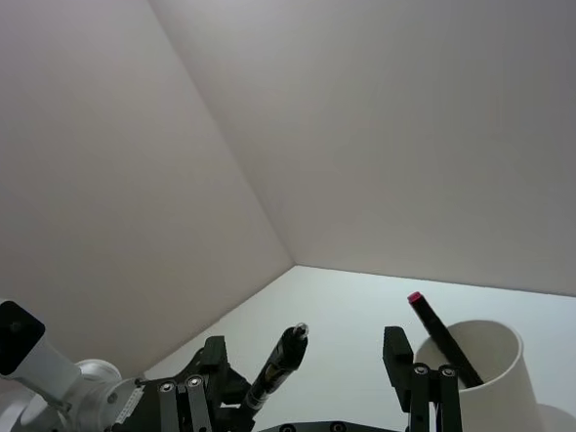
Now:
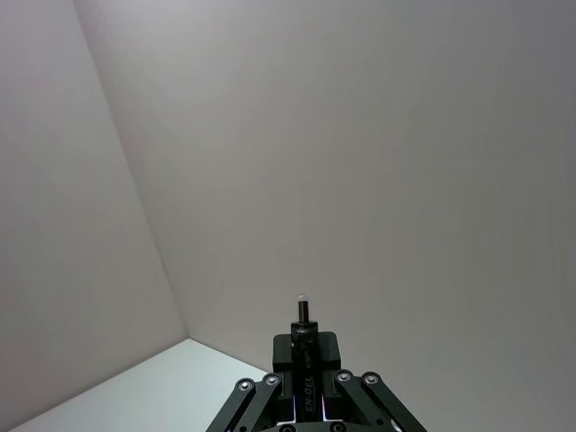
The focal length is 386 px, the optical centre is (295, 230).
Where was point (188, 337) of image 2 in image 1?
[296, 264]
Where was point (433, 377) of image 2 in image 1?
[507, 236]
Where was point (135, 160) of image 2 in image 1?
[223, 124]
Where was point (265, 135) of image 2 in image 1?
[333, 71]
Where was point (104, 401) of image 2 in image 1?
[244, 317]
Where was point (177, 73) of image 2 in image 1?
[248, 39]
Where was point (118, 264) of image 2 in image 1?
[229, 212]
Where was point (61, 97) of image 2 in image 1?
[157, 84]
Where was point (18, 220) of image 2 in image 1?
[151, 190]
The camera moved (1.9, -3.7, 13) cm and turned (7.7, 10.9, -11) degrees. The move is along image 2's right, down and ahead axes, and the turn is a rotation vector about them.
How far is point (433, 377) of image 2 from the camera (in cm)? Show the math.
Match in image 1: (507, 236)
Lens distortion: small
With the camera's turn undone = (507, 236) rotated by (-7.7, -10.9, 11) degrees = (413, 317)
Shift in y = 317 − 377 = -60 px
Pixels from centre = 317 − 230 = 87 px
Depth = (focal length × move down − pixels from centre × move ahead) / shift = (386 × (-3.7) − 87 × 13) / (-60) = (-1428.2 − 1131) / (-60) = -2559.2 / (-60) = 42.7 cm
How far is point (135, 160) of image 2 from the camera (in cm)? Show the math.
Match in image 1: (223, 124)
Lens distortion: small
With the camera's turn undone = (223, 124) rotated by (-7.7, -10.9, 11) degrees = (165, 155)
Shift in x = 165 − 135 = 30 px
Pixels from centre = 165 − 295 = -130 px
Depth = (focal length × move right − pixels from centre × move ahead) / shift = (386 × 1.9 − (-130) × 13) / 30 = (733.4 − (-1690)) / 30 = 2423.4 / 30 = 80.8 cm
